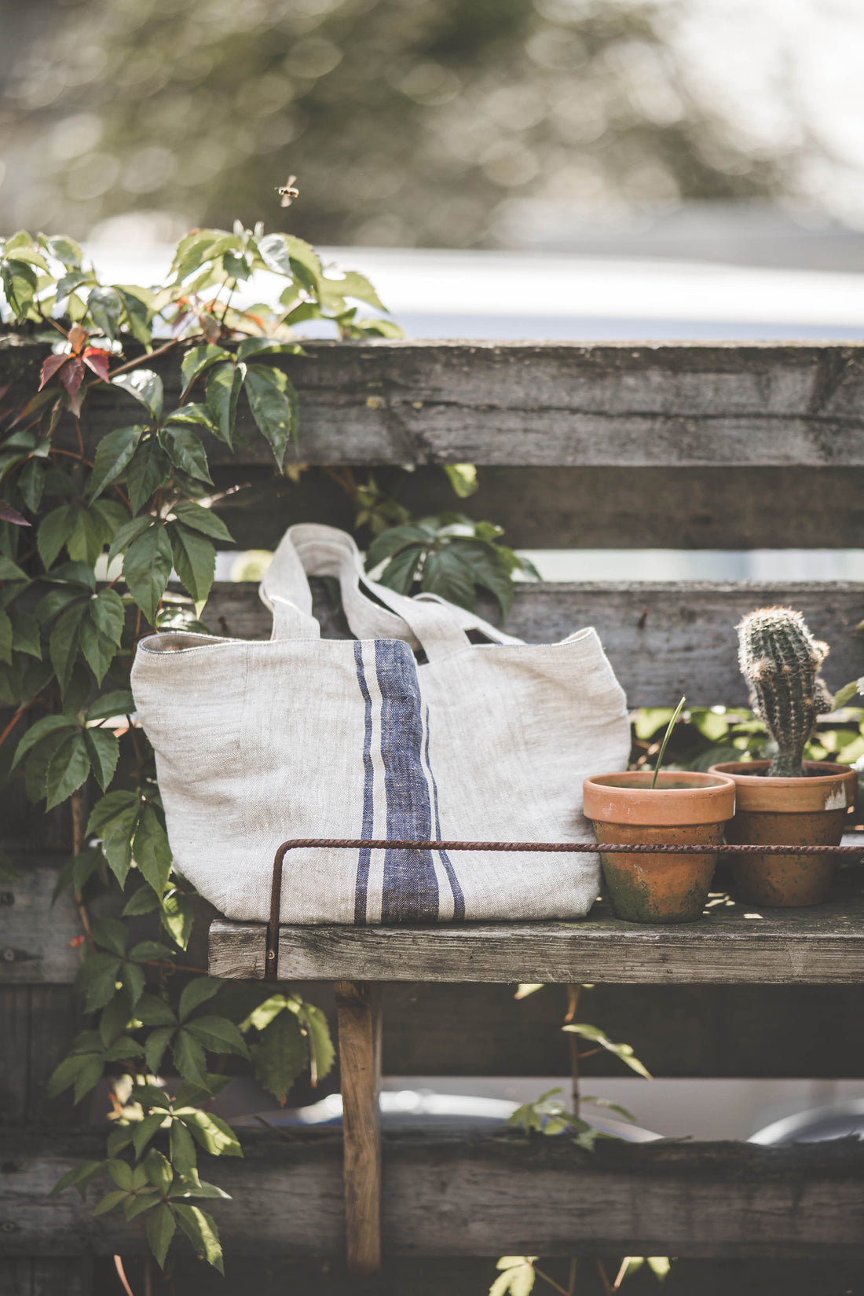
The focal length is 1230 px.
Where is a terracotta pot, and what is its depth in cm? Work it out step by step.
Pixel: (664, 825)
Edges: (657, 921), (660, 771)
Span in the image = √((660 - 657)² + (921 - 771)²) = 150 px
Physical span ≈ 11.9 cm
Depth = focal length × physical span / span in the image = 1230 × 11.9 / 150 = 97.6 cm
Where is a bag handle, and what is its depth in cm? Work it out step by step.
Pixel: (355, 598)
Edges: (269, 566), (518, 642)
Span in the image = √((518 - 269)² + (642 - 566)²) = 260 px
Physical span ≈ 24.5 cm
Depth = focal length × physical span / span in the image = 1230 × 24.5 / 260 = 115.9 cm
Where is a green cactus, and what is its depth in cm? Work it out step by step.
Pixel: (784, 682)
Edges: (772, 608), (799, 777)
Span in the image = √((799 - 772)² + (777 - 608)²) = 171 px
Physical span ≈ 14.6 cm
Depth = focal length × physical span / span in the image = 1230 × 14.6 / 171 = 105.0 cm
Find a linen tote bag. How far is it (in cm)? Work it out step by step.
Pixel: (377, 755)
Edges: (140, 715), (622, 766)
Span in the image = √((622 - 140)² + (766 - 715)²) = 485 px
Physical span ≈ 40.5 cm
Depth = focal length × physical span / span in the image = 1230 × 40.5 / 485 = 102.7 cm
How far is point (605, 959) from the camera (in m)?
0.960
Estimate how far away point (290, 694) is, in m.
1.033
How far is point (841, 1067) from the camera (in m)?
1.405
